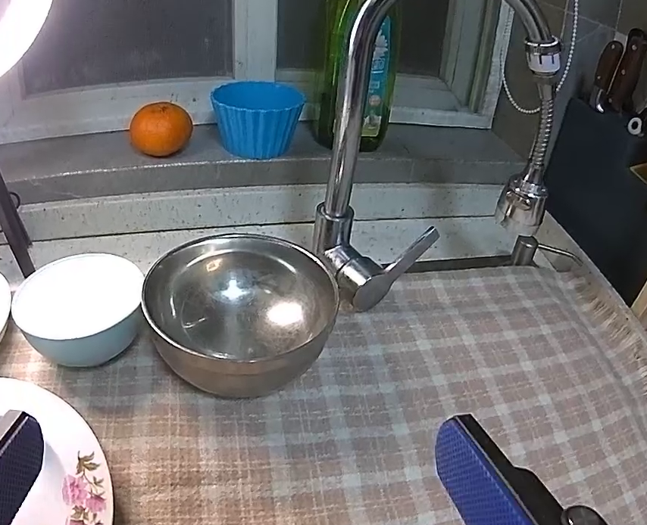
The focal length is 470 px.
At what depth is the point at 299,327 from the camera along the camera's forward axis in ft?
1.18

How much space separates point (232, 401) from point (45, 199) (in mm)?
355

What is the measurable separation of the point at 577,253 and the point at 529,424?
283 mm

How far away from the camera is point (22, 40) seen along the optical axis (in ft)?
0.96

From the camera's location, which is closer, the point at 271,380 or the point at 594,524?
the point at 594,524

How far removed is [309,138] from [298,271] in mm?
284

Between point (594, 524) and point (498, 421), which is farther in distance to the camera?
point (498, 421)

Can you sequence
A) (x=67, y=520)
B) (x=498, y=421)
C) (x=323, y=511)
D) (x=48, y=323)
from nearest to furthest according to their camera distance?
1. (x=67, y=520)
2. (x=323, y=511)
3. (x=48, y=323)
4. (x=498, y=421)

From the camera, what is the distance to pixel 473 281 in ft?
1.64

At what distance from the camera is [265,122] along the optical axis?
19.81 inches

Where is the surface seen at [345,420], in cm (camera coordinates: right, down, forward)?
(1.9, 11.8, 34.1)

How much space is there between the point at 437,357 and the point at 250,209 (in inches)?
11.44

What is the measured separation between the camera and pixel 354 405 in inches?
13.94

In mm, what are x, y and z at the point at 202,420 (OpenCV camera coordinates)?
(-86, 115, 320)

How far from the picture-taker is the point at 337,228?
43.4 centimetres

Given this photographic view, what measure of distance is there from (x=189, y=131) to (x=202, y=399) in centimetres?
32.5

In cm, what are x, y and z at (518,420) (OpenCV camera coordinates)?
(17.1, 13.0, 36.1)

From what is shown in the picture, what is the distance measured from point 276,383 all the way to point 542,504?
0.26m

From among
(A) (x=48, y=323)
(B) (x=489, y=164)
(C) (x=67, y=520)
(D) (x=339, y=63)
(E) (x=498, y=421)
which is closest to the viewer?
(C) (x=67, y=520)

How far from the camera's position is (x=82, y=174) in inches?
19.21

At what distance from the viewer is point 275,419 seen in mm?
333

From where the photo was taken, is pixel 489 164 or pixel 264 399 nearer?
pixel 264 399

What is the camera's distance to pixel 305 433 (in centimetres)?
32.6
